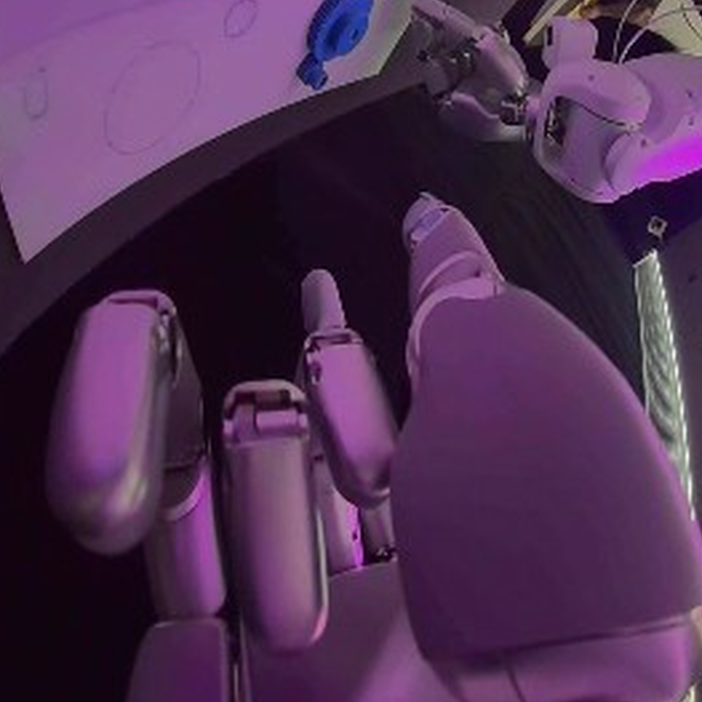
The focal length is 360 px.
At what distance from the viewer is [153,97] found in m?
0.175

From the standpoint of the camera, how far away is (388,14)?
300mm

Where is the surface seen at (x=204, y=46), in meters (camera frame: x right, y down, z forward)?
(-0.093, -0.140, 0.177)

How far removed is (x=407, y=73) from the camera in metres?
0.497

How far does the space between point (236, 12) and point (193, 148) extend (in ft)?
0.303

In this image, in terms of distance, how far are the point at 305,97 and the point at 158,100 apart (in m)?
0.178

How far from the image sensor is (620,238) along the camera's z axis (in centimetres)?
204.7

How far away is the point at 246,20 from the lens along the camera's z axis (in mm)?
185

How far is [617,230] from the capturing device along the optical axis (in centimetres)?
203.7

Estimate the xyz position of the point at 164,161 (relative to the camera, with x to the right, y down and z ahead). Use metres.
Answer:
(-0.136, -0.105, 0.228)

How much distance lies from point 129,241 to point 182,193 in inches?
2.29

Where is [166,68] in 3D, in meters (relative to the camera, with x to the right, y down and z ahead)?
(-0.108, -0.123, 0.167)

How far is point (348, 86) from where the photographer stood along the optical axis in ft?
1.293

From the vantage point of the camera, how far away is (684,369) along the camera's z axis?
4.325ft

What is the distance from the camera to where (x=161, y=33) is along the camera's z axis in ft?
0.476

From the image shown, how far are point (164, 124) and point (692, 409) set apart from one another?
78.78 inches
